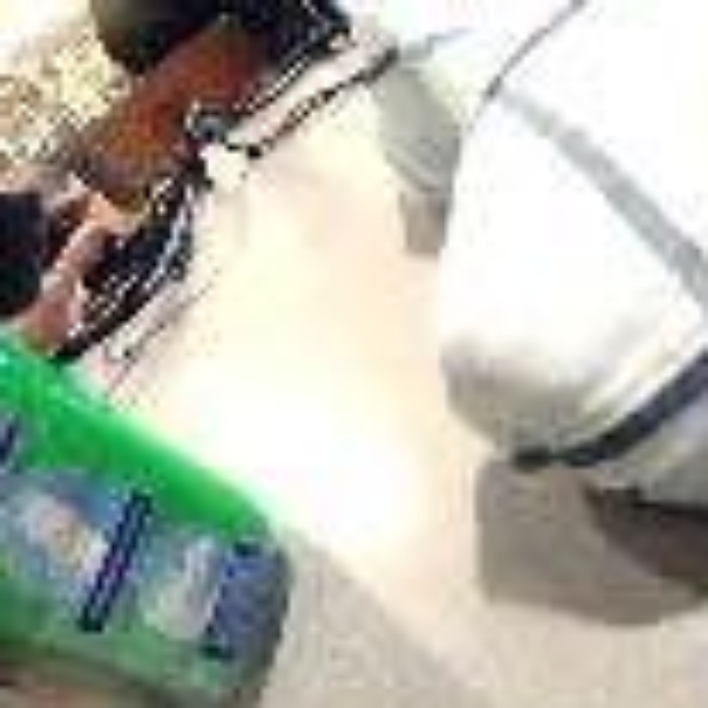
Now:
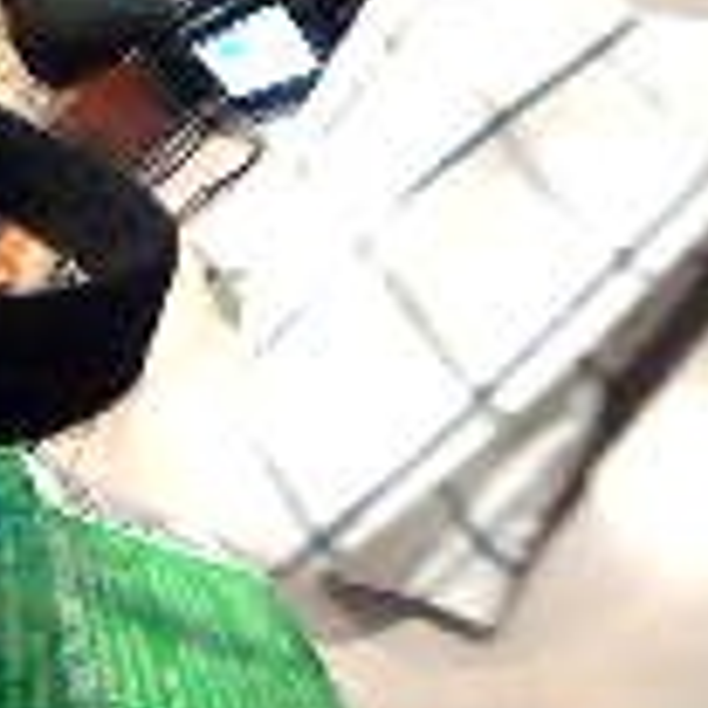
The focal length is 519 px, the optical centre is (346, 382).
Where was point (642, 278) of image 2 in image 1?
out of view
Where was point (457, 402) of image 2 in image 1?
out of view
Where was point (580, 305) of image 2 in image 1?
out of view
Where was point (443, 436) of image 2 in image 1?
out of view
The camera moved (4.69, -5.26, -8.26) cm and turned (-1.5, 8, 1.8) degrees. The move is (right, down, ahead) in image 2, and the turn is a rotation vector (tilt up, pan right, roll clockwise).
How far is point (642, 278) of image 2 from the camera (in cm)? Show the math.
Same point in image 1: out of view, so can't triangulate
Depth by eye ≈ 15.0 cm
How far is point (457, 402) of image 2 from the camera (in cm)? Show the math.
Same point in image 1: out of view, so can't triangulate
Depth by eye ≈ 16.7 cm
